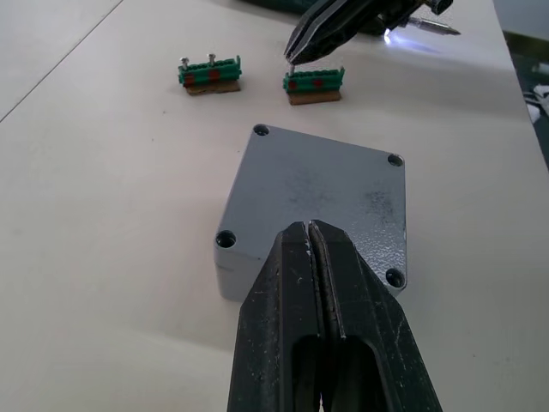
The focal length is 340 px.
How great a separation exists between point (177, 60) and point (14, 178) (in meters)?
0.143

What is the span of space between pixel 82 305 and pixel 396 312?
0.459 ft

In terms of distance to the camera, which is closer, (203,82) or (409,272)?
(409,272)

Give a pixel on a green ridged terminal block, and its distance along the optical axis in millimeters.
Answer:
(313, 81), 242 millimeters

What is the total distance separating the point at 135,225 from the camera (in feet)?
0.567

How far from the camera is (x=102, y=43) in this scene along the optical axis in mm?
265

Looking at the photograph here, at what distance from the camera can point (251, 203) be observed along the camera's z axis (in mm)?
137

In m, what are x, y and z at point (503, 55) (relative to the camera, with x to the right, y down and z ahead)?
(0.218, -0.142, 0.315)

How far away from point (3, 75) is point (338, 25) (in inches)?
9.18

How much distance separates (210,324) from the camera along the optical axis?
149 mm

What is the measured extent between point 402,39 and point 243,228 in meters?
0.274

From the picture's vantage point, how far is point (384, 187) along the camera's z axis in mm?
148

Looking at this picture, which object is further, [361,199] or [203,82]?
[203,82]

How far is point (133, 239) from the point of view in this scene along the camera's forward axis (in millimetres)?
168

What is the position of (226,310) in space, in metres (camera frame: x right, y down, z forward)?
(-0.022, 0.048, 0.154)

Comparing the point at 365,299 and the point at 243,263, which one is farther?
the point at 243,263

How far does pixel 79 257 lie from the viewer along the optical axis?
0.528 ft

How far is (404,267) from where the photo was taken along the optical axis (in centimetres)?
12.6
